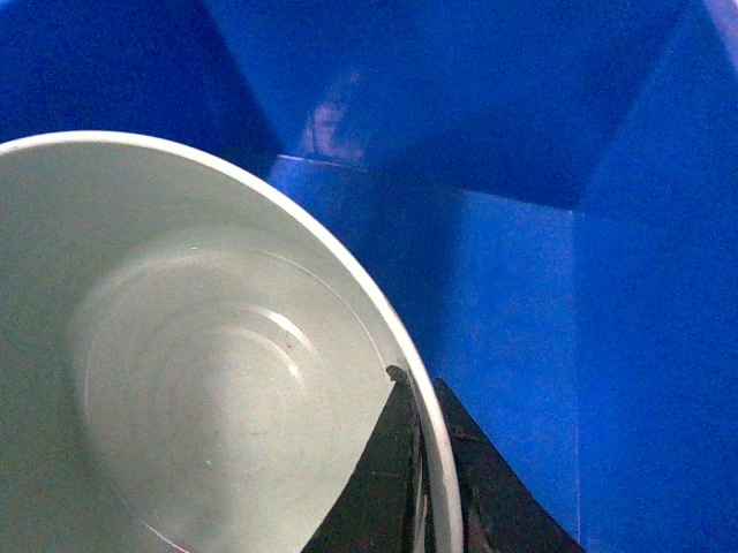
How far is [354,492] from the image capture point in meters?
0.07

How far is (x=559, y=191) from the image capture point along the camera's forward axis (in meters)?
0.36

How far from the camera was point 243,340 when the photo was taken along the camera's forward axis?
116 millimetres

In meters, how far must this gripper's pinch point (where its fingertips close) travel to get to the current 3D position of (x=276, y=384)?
0.04

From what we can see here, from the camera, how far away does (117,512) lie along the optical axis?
118 mm

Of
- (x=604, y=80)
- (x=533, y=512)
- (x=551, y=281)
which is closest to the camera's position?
(x=533, y=512)

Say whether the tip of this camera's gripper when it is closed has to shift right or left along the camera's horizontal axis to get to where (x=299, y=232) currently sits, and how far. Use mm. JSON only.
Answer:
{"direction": "left", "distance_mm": 23}

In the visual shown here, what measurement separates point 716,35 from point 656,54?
46mm

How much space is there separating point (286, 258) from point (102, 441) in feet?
0.23

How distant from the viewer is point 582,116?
30.6 centimetres

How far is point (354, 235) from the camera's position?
0.35 meters

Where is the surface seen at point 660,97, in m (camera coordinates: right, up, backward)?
(0.157, 0.106, -0.258)

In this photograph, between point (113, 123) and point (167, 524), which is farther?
point (113, 123)

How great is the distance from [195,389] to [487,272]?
0.828ft

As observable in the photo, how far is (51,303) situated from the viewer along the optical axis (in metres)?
0.11

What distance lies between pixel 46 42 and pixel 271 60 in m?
0.14

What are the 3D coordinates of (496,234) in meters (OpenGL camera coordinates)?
(0.089, 0.039, -0.354)

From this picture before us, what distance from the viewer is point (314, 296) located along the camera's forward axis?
0.350ft

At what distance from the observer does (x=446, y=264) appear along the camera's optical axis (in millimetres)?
337

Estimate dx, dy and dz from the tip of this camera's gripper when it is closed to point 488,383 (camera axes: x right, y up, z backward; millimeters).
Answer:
(58, -38, -185)

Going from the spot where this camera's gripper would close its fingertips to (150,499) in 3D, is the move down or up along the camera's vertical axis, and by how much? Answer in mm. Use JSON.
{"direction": "down", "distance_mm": 34}

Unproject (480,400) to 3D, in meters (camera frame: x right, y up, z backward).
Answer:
(0.060, -0.070, -0.278)

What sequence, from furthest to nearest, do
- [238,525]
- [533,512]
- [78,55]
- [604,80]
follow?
1. [604,80]
2. [78,55]
3. [238,525]
4. [533,512]

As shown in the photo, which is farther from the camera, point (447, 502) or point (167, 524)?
point (167, 524)

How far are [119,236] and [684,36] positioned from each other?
29.0 centimetres

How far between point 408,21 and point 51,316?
267 mm

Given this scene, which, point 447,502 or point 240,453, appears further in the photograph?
point 240,453
